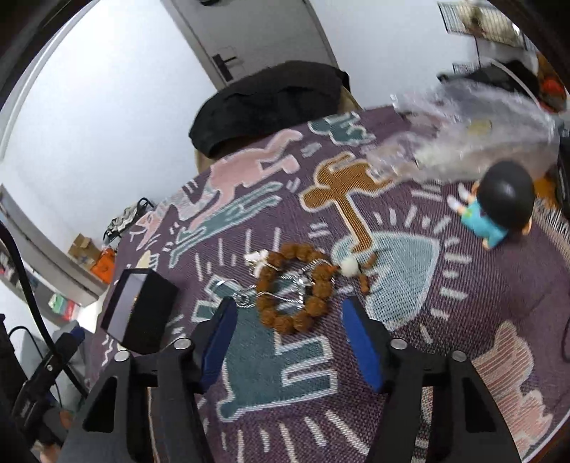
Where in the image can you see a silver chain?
(235, 296)

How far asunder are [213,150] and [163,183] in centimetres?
136.6

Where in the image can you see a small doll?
[499,210]

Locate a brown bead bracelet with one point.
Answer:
(292, 285)

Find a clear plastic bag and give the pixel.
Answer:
[463,135]

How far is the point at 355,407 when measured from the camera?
0.13 m

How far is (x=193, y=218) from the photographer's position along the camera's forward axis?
398mm

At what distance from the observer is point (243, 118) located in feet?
1.73

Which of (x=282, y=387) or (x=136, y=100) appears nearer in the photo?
(x=282, y=387)

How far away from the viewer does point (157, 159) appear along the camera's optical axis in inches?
56.24

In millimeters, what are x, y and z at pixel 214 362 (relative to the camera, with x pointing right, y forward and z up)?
(-30, 77, -48)

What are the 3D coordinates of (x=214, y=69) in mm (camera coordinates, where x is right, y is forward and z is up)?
(-503, 1075, 1192)

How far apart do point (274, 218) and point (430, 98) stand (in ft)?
1.01

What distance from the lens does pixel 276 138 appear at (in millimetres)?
399

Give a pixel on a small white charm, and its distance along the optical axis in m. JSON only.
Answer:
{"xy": [257, 256], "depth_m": 0.261}

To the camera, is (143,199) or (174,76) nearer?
(174,76)

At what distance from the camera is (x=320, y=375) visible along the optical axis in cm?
15.8

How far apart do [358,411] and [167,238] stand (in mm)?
431

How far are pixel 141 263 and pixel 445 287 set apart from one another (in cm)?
51.2

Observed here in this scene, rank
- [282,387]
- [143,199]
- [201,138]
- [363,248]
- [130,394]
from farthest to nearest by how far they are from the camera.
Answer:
[143,199] → [201,138] → [363,248] → [282,387] → [130,394]

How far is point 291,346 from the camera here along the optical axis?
184mm

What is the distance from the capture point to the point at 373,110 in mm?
367
